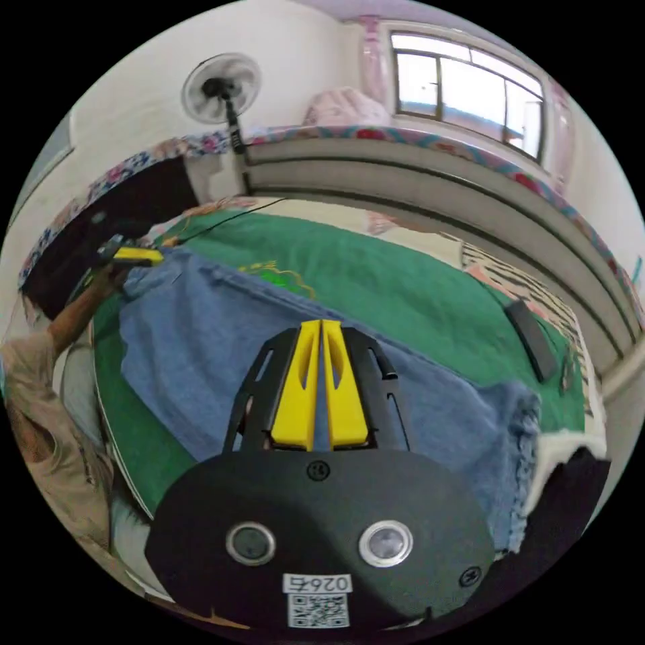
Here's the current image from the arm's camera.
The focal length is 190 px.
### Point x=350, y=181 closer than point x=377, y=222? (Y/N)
N

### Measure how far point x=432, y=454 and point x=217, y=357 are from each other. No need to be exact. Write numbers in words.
sixteen inches

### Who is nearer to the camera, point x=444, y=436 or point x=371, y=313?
point x=444, y=436

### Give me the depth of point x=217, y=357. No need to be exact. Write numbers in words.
thirteen inches

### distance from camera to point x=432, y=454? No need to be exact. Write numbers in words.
eight inches

